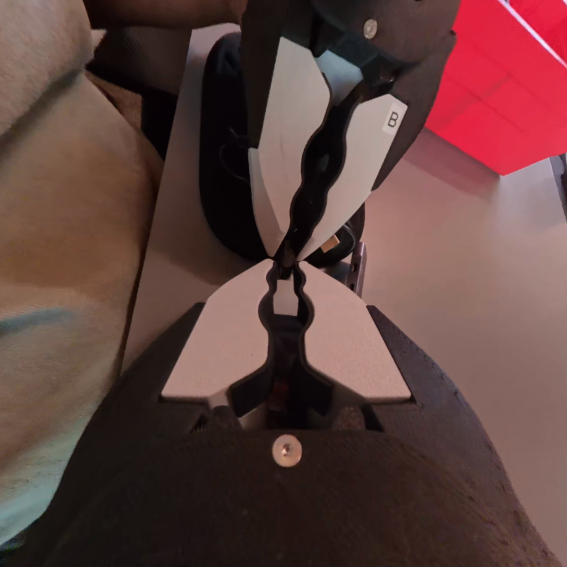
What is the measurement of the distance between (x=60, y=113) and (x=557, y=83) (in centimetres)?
37.5

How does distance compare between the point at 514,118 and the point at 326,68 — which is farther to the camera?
the point at 514,118

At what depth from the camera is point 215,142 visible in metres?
0.157

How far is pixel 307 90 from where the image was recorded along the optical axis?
0.103 metres

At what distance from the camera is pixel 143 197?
0.153 m

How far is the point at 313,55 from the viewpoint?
10.2cm

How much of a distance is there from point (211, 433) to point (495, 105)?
362 millimetres

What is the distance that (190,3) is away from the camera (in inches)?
5.69

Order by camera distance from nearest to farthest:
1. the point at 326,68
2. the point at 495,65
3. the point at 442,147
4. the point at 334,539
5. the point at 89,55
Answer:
the point at 334,539, the point at 326,68, the point at 89,55, the point at 495,65, the point at 442,147

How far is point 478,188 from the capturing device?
30.5 cm

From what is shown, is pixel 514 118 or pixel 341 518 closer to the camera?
pixel 341 518

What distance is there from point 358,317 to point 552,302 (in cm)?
38.8

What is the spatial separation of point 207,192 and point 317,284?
0.096 meters

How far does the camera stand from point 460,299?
246 mm

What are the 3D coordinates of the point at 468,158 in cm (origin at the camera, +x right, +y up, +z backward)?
(23.5, 15.8, -31.0)

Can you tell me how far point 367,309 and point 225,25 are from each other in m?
0.260

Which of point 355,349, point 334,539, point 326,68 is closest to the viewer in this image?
point 334,539

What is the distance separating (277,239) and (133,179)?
0.097 metres

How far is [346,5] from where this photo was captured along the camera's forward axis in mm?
91

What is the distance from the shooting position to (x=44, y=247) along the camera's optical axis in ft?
0.368

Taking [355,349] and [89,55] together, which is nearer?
[355,349]

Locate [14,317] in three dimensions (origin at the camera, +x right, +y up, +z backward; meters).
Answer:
(-0.106, -0.013, -0.100)

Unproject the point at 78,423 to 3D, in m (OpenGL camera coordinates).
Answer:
(-0.098, -0.066, -0.121)
